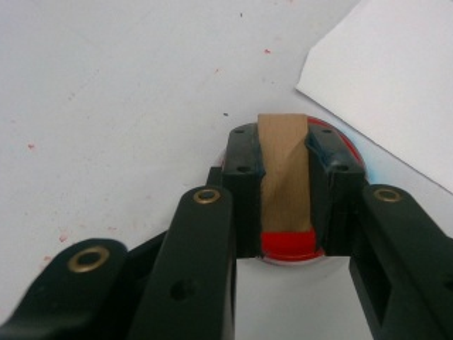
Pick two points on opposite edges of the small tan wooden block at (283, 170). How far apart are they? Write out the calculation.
Real span: about 3.8 cm
Edge pixels: (282, 115), (286, 231)
Span in pixels = sqrt((286 - 282)^2 + (231 - 115)^2) = 116 px
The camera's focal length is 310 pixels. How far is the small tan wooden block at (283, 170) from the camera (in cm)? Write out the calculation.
Distance from the camera = focal length * real span / span in pixels = 310 * 3.8 / 116 = 10.2 cm
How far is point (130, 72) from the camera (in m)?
0.194
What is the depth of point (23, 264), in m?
0.167
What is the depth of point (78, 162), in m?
0.180
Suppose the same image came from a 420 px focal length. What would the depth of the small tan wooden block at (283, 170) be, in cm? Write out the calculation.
Distance from the camera = focal length * real span / span in pixels = 420 * 3.8 / 116 = 13.8 cm
